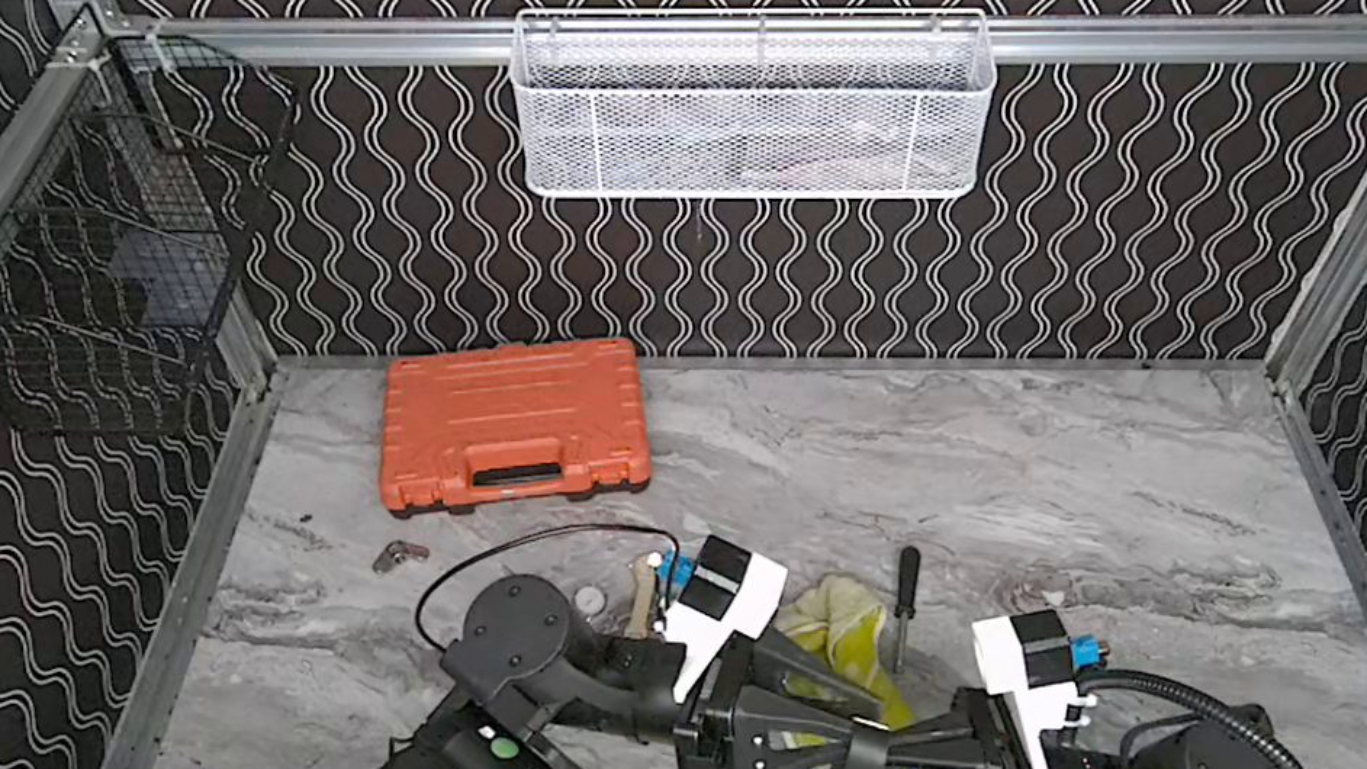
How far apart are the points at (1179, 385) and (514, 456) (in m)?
0.745
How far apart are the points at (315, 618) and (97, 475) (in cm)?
22.8
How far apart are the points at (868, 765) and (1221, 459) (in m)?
0.761
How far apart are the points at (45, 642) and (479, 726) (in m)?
0.493
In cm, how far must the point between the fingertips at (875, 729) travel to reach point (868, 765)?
2.6
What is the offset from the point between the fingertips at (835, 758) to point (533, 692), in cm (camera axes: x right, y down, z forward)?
-16.2, -4.4, -3.8
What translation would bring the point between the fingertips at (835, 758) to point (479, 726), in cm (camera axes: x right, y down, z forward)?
-20.2, -1.4, 1.6
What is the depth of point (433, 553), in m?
1.071
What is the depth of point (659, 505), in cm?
111.1
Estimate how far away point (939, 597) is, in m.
1.046
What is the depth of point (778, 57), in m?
0.943
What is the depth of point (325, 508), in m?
1.106
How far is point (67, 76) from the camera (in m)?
0.895
